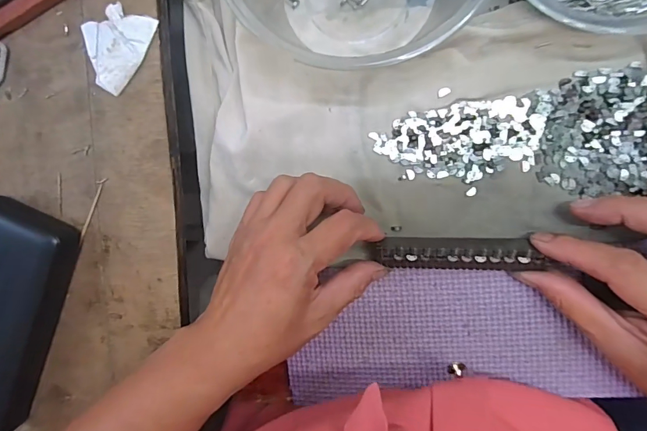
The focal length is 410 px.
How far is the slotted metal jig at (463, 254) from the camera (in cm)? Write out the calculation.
Opposite edges: (370, 259), (557, 262)
Real size ≈ 11.5 cm
Apparent size = √((557 − 370)² + (262 − 259)²) = 187 px
Depth = focal length × real size ÷ apparent size = 410 × 11.5 ÷ 187 = 25.2 cm
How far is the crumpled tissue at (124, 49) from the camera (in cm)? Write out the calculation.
Opposite edges: (149, 16), (113, 95)
Real size ≈ 5.6 cm
Apparent size = √((149 − 113)² + (95 − 16)²) = 87 px
Depth = focal length × real size ÷ apparent size = 410 × 5.6 ÷ 87 = 26.4 cm
